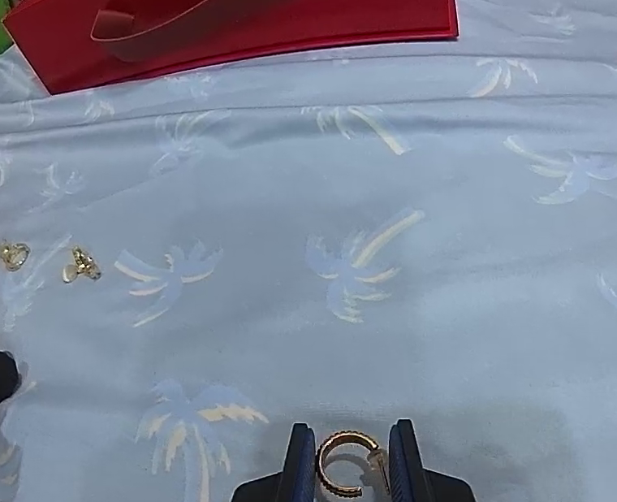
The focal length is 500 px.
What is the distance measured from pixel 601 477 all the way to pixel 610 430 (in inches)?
0.57

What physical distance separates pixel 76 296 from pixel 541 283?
183 millimetres

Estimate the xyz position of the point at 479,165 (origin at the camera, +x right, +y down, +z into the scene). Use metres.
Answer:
(0.071, -0.037, 0.201)

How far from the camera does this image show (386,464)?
125 millimetres

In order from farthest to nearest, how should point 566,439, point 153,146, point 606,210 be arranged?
1. point 153,146
2. point 606,210
3. point 566,439

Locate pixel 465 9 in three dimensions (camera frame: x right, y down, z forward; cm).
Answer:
(10.6, -17.6, 31.7)

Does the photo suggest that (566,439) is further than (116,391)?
No

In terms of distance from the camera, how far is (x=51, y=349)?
0.600ft

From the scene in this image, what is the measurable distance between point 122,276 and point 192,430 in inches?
3.28

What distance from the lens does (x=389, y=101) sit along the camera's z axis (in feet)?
0.797

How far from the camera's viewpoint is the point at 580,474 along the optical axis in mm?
110

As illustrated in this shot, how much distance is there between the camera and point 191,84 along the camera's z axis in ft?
0.974

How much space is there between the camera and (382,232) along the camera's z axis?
0.185 meters

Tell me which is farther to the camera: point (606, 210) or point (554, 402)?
point (606, 210)

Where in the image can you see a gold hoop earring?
(339, 472)

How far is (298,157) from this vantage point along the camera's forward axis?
0.741ft

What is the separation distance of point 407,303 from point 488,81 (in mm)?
150

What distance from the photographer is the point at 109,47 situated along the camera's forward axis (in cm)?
29.3
